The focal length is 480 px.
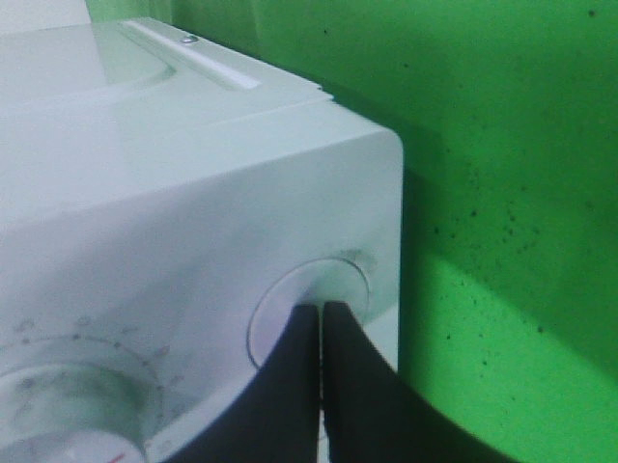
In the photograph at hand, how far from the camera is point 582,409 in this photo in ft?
0.340

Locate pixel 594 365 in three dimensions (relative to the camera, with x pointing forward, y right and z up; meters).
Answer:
(0.098, 0.057, -0.031)

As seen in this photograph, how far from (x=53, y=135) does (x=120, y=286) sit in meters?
0.048

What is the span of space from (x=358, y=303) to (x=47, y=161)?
7.9 cm

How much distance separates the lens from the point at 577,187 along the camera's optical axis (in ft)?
0.304

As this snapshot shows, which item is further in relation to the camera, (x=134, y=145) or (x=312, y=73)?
(x=312, y=73)

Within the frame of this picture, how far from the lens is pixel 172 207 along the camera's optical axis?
92mm

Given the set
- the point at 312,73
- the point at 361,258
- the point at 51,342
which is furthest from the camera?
the point at 312,73

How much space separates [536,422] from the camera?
0.117 m

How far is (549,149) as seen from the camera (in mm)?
96

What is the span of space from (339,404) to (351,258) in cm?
4.1

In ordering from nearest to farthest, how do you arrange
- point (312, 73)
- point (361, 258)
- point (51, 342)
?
point (51, 342) < point (361, 258) < point (312, 73)

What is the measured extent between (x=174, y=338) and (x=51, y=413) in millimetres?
26

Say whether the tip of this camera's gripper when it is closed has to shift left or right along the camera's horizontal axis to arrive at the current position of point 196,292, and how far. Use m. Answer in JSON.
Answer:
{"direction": "left", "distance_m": 0.024}

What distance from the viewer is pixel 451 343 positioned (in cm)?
14.1

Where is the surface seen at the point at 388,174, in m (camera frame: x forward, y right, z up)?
(0.112, 0.018, 0.009)

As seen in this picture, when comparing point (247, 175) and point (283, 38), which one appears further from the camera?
point (283, 38)

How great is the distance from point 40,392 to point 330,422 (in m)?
0.054

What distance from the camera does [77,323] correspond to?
9.3 centimetres

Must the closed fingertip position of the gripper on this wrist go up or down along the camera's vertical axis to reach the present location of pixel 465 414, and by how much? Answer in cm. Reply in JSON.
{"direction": "down", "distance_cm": 2.7}

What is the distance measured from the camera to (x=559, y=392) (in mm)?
109

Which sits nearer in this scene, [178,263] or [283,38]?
[178,263]

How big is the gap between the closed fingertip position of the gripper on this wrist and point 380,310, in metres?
0.022

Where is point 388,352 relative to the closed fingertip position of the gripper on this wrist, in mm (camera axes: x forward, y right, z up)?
(17, 22, -8)

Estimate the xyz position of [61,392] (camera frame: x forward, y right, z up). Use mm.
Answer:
(89, -45, -33)

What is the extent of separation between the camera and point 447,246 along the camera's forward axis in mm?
132
